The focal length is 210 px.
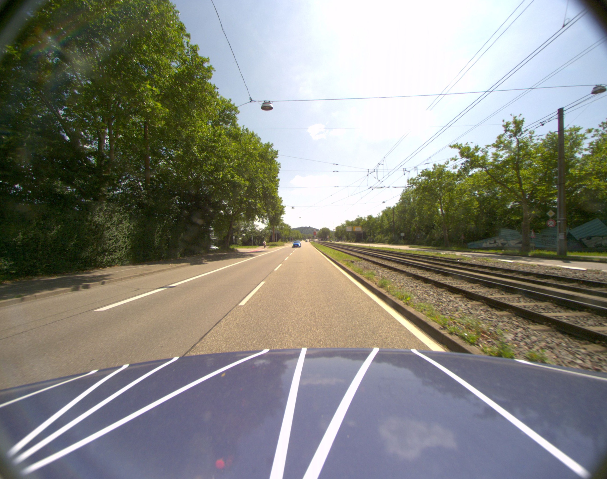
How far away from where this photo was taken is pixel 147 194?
57.6 ft

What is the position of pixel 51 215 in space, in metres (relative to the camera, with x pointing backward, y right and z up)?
(-9.96, -11.83, 1.24)

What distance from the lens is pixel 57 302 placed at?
684cm

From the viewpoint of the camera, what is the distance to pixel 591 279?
7609mm

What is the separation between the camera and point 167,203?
1701cm

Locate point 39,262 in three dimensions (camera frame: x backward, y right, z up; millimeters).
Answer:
(-9443, -11727, -930)

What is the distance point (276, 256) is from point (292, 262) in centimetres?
692

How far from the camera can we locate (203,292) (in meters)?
7.40

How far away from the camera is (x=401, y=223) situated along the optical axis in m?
70.4

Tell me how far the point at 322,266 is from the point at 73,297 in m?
10.6

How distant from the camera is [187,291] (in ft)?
25.0

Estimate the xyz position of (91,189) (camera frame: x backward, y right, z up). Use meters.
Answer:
(-12.90, -12.90, 3.19)

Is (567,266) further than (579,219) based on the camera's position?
No

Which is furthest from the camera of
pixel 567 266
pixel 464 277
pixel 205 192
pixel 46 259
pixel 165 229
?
pixel 205 192

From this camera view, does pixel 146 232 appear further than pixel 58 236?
Yes

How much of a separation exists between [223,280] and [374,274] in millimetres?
6632

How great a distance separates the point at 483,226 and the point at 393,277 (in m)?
40.0

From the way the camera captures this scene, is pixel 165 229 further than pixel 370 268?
Yes

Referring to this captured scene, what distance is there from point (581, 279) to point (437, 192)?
1065 inches

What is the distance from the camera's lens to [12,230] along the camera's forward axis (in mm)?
8534

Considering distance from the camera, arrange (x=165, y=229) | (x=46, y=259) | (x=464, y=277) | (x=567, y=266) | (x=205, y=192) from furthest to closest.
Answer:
1. (x=205, y=192)
2. (x=165, y=229)
3. (x=567, y=266)
4. (x=46, y=259)
5. (x=464, y=277)

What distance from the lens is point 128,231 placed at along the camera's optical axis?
14.2 m

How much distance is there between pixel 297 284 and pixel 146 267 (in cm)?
1160
